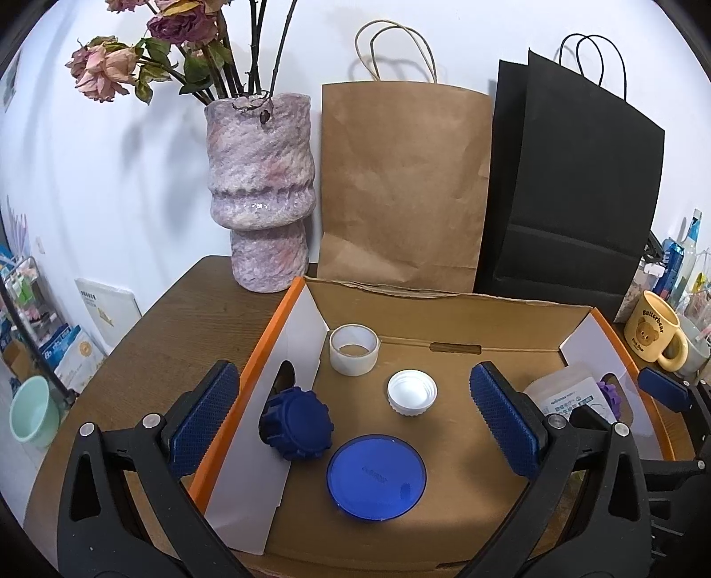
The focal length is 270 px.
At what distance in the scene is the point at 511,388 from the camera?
3.13 inches

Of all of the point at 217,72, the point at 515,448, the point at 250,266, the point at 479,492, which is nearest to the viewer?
the point at 515,448

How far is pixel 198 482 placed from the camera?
8.7 centimetres

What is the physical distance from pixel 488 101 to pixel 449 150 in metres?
0.08

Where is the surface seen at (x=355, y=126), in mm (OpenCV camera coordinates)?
(2, -177, 278)

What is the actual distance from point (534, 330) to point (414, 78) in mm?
331

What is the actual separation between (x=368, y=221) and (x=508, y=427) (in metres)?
0.28

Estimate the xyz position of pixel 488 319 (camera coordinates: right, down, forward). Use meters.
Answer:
(0.132, 0.036, 0.244)

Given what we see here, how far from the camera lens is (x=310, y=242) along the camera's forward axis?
376mm

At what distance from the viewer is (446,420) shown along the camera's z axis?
0.642 ft

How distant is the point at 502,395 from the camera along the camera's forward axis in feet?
0.25

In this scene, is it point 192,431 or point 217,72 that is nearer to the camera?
point 192,431

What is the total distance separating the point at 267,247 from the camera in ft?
1.01

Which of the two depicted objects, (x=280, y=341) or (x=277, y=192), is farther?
(x=277, y=192)

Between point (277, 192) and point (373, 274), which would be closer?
point (277, 192)

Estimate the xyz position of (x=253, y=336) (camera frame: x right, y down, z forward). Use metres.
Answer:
(-0.106, 0.057, 0.273)

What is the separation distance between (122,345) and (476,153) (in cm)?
46.7

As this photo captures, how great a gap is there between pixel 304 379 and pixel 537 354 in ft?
0.83

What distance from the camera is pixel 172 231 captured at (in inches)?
17.26

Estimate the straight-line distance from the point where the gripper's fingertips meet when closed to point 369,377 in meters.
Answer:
0.12

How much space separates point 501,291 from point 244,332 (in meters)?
0.29

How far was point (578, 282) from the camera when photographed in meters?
0.26

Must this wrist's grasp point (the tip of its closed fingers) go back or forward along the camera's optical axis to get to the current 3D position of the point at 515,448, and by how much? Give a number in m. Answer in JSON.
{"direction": "back", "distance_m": 0.069}

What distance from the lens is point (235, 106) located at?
0.20m

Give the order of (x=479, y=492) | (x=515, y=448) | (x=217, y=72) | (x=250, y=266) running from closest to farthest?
(x=515, y=448) → (x=479, y=492) → (x=217, y=72) → (x=250, y=266)

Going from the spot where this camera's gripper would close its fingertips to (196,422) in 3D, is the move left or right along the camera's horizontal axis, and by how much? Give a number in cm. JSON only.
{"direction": "left", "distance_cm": 4.8}

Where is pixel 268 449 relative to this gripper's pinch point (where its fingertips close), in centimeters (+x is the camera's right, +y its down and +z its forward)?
(-5.3, 7.0, 1.3)
